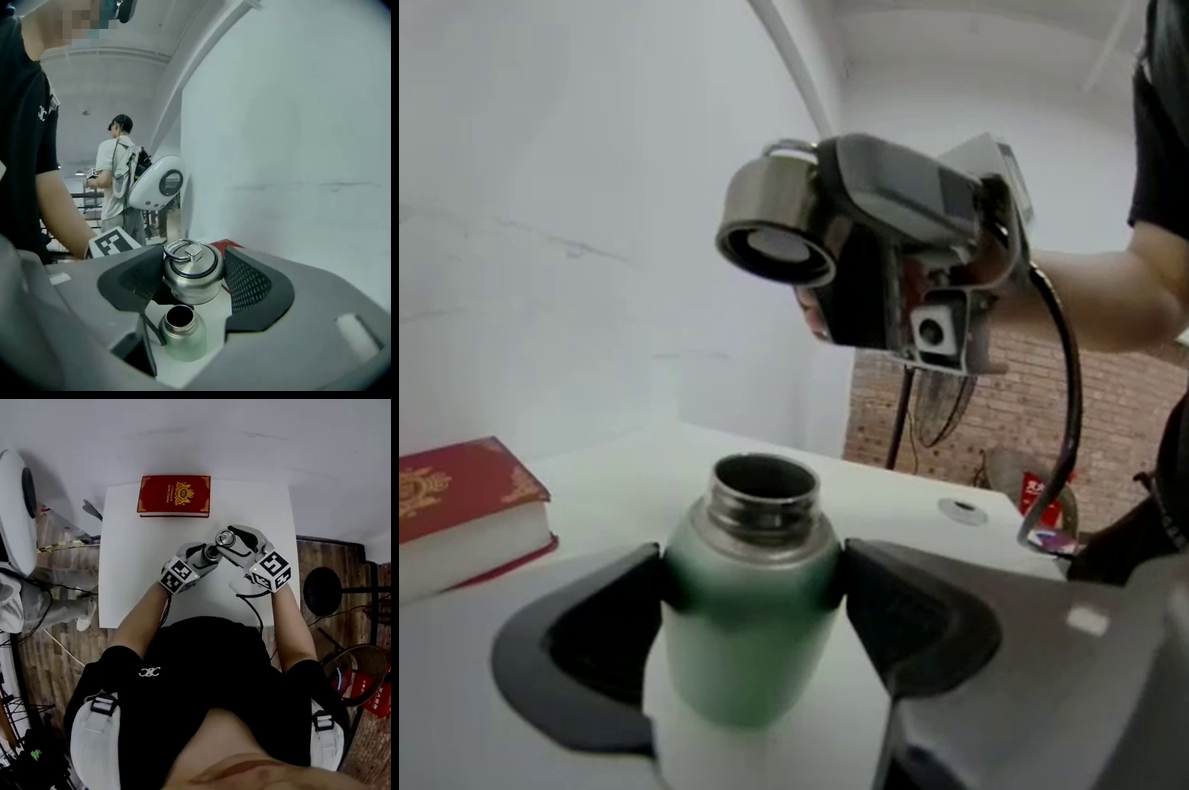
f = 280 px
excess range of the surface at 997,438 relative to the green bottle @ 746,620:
1391 mm
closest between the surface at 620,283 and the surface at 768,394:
the surface at 620,283
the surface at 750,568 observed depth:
81 mm
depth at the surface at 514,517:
124 mm
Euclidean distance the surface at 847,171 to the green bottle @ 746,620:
149 mm
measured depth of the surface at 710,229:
560 mm
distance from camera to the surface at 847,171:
76 mm
